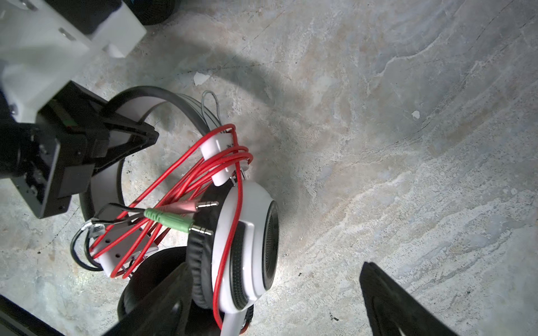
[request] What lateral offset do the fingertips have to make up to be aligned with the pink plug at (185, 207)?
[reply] left 6.4 centimetres
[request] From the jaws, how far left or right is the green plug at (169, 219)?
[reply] left 7.3 centimetres
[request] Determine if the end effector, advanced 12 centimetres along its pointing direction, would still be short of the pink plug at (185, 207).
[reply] no
